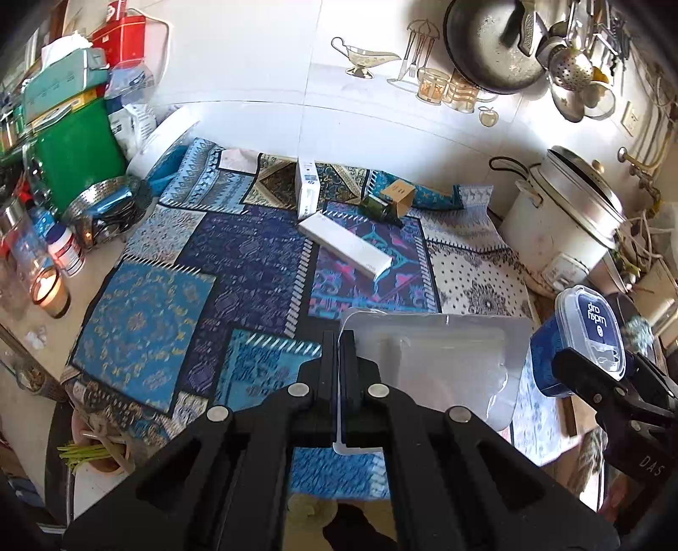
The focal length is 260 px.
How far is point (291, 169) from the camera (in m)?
0.509
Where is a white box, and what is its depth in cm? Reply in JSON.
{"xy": [343, 246], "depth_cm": 40.3}
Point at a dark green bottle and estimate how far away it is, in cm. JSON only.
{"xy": [377, 207], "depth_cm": 46.7}
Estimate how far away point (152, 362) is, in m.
0.241
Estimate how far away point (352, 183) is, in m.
0.540
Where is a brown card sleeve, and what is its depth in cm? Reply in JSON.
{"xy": [398, 195], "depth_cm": 46.3}
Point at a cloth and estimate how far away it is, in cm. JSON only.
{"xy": [254, 271], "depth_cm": 35.9}
